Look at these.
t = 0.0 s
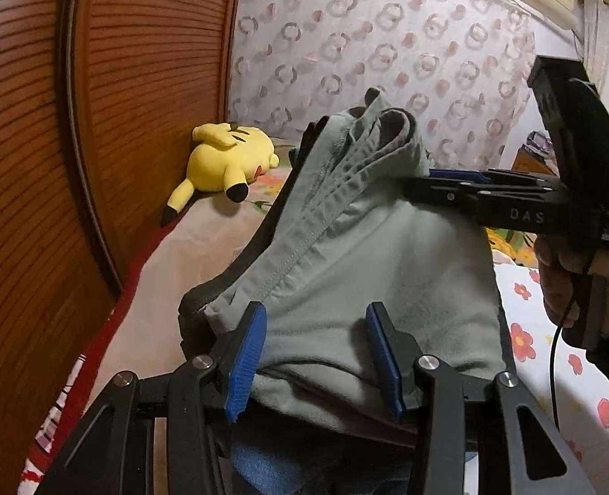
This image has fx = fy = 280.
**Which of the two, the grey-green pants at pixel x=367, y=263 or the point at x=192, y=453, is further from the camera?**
The grey-green pants at pixel x=367, y=263

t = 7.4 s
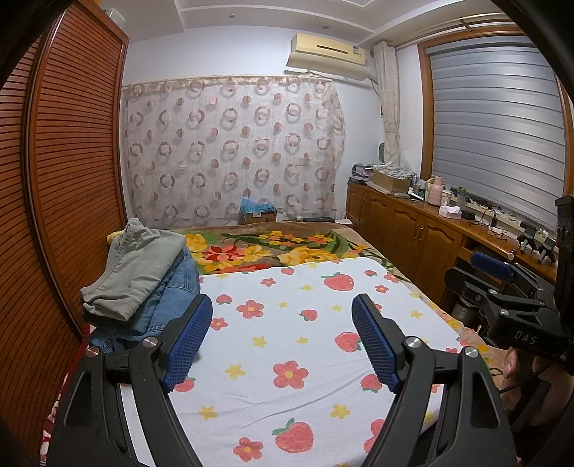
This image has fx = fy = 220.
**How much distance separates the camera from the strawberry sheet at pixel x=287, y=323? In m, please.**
About 0.39 meters

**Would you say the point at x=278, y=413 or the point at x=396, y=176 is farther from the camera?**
The point at x=396, y=176

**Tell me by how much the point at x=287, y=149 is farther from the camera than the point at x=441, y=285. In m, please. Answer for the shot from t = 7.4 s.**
About 0.82 meters

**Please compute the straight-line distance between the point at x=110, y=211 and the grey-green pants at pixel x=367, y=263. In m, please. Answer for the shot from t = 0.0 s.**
About 0.61 meters

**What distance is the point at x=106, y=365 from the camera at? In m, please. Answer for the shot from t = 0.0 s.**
About 0.36 meters

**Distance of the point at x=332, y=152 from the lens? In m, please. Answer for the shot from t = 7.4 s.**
About 2.13 meters

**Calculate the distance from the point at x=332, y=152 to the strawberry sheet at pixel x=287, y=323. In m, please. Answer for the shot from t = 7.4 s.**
About 2.12 meters

